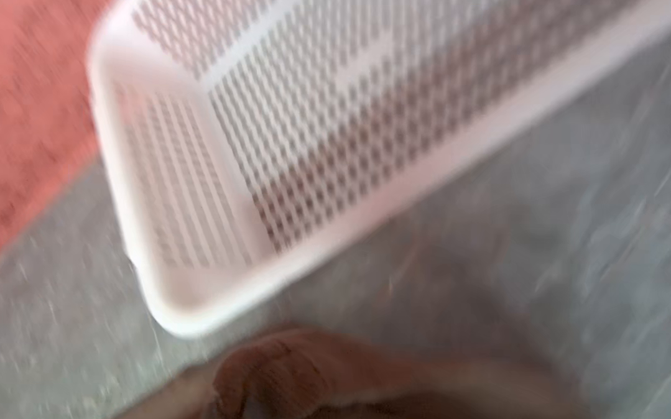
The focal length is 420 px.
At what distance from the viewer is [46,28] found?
0.327 meters

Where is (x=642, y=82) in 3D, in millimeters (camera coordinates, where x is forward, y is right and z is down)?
(266, 154, -64)

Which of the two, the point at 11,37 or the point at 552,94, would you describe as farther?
the point at 11,37

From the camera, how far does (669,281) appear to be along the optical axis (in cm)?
24.7

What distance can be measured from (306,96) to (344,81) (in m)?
0.032

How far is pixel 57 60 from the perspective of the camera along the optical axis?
35.5 centimetres

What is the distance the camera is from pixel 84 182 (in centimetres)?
44.9

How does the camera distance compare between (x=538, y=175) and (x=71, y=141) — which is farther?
(x=71, y=141)

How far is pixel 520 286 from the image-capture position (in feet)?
0.880

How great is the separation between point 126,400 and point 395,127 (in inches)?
12.64

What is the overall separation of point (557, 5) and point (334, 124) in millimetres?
146

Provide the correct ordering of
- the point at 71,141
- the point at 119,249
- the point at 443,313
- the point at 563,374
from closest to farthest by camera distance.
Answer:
the point at 563,374
the point at 443,313
the point at 119,249
the point at 71,141

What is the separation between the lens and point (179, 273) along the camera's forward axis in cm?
25.0

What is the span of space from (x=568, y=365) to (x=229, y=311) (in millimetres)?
173

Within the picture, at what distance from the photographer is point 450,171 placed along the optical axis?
188mm

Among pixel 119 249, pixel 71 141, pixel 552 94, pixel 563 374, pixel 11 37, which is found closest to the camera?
pixel 552 94

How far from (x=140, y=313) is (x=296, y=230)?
0.179 meters

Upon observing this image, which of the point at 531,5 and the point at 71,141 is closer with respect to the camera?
the point at 531,5

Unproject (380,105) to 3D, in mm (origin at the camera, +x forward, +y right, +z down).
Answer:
(318, 29, -70)

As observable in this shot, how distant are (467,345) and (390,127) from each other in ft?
0.449

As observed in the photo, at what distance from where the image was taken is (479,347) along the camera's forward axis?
0.884 feet

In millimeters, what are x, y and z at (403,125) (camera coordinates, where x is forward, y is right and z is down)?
(309, 43, -55)

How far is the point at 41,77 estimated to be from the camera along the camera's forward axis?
359 millimetres
